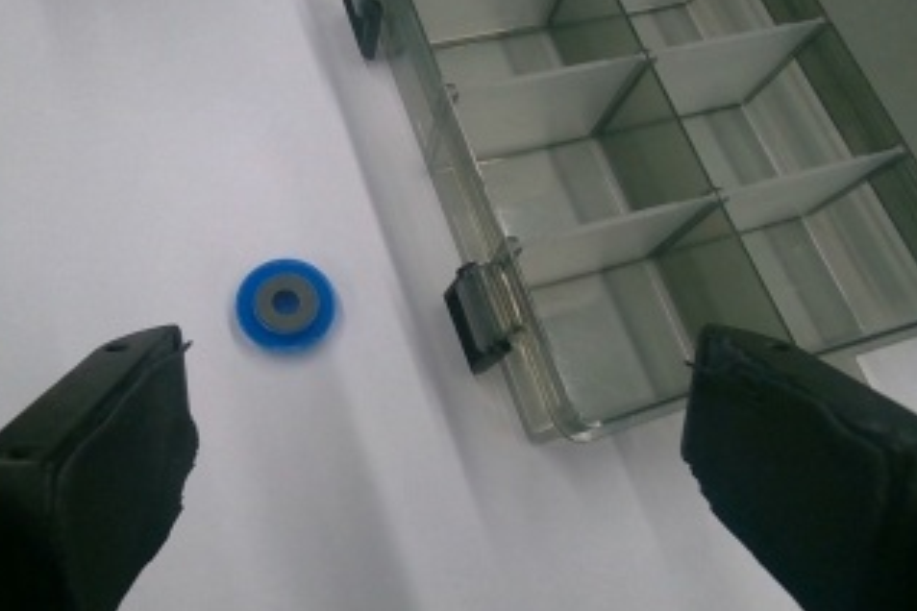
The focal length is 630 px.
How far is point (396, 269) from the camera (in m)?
0.200
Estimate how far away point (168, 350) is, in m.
0.086
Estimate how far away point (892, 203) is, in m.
0.191
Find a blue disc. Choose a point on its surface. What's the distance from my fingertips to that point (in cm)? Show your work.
Where the fingertips would meet: pixel (432, 353), depth ≈ 11.2 cm
Blue disc: pixel (286, 298), depth ≈ 18.6 cm
Forward = object depth - fingertip depth = 18.6 - 11.2 = 7.4 cm
Right of the fingertips ≈ -3.7 cm
Down from the fingertips ≈ -1.2 cm
Distance = √(forward² + right² + down²) = √(7.4² + (-3.7)² + (-1.2)²) = 8.4 cm
